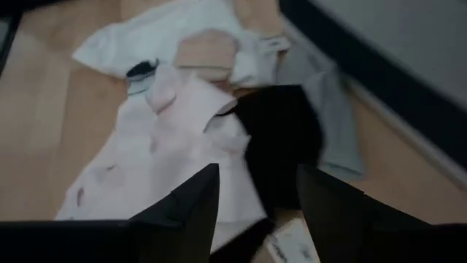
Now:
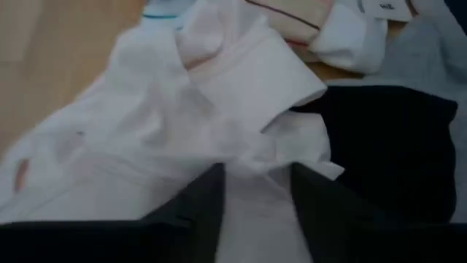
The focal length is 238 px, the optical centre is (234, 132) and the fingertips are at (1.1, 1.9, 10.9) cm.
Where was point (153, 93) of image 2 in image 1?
[145, 130]
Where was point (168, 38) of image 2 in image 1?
[143, 101]
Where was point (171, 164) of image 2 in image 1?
[159, 160]
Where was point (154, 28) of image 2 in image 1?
[135, 98]
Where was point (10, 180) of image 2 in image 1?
[75, 201]
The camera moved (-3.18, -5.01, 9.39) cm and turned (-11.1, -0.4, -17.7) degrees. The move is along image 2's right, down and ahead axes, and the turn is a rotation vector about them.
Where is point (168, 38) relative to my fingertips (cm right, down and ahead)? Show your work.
Match in image 1: (143, 101)
Lens distortion: small, but the shift is too small to rely on once the turn is undone
Depth ≈ 11.6 cm
Right of the camera = (x - centre x) * depth / focal length = (168 - 234) * 11.6 / 238 = -3.2 cm
Down from the camera = (y - centre y) * depth / focal length = (38 - 132) * 11.6 / 238 = -4.6 cm
Offset = (right, down, depth) - fingertips = (-3.2, -4.6, 11.6) - (1.1, 1.9, 10.9) = (-4.3, -6.5, 0.7) cm
Between the fingers? no
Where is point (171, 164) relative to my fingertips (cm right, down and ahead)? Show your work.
Match in image 1: (159, 160)
Lens distortion: small
Without the rotation = (159, 160) rotated by (11.1, 0.4, 17.7) degrees = (163, 90)
Parallax in y = 90 - 164 = -74 px
Pixels from centre = 90 - 132 = -42 px
Depth = (focal length * move down - pixels from centre * move ahead) / parallax = (238 * (-5.01) - (-42) * 9.39) / (-74) = (-1192.38 - (-394.38)) / (-74) = -798 / (-74) = 10.8 cm
Right of the camera = (x - centre x) * depth / focal length = (171 - 234) * 10.8 / 238 = -2.9 cm
Down from the camera = (y - centre y) * depth / focal length = (164 - 132) * 10.8 / 238 = 1.5 cm
Offset = (right, down, depth) - fingertips = (-2.9, 1.5, 10.8) - (1.1, 1.9, 10.9) = (-4.0, -0.4, -0.1) cm
Between the fingers? maybe
